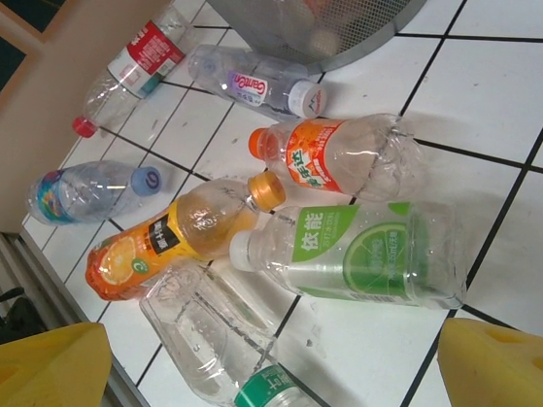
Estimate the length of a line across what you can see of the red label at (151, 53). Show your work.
Actual span ≈ 5.3 cm
Endpoints: (139, 66), (168, 37)
Span in the image = √((168 - 139)² + (66 - 37)²) = 41 px
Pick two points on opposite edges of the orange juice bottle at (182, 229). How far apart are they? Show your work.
Actual span ≈ 5.2 cm
Endpoints: (169, 206), (199, 259)
Span in the image = √((199 - 169)² + (259 - 206)²) = 61 px
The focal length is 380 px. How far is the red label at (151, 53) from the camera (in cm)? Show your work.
Distance = focal length · actual span / span in the image = 380 · 5.3 / 41 = 49.1 cm
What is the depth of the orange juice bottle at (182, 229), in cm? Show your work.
Distance = focal length · actual span / span in the image = 380 · 5.2 / 61 = 32.4 cm
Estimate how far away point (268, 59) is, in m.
0.378
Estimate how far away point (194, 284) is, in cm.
29.6
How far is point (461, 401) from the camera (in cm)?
8.3
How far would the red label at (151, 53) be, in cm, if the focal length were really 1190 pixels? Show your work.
Distance = focal length · actual span / span in the image = 1190 · 5.3 / 41 = 153.8 cm
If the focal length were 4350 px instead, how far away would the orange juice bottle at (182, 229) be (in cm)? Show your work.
Distance = focal length · actual span / span in the image = 4350 · 5.2 / 61 = 370.8 cm
